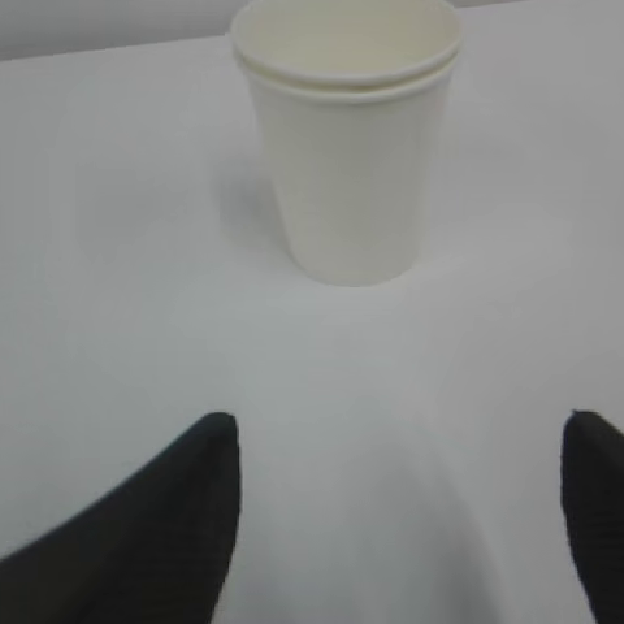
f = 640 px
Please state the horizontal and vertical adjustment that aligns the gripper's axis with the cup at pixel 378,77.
left: 0.6 cm / up: 6.4 cm

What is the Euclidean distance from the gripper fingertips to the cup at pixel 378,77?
10.6 cm

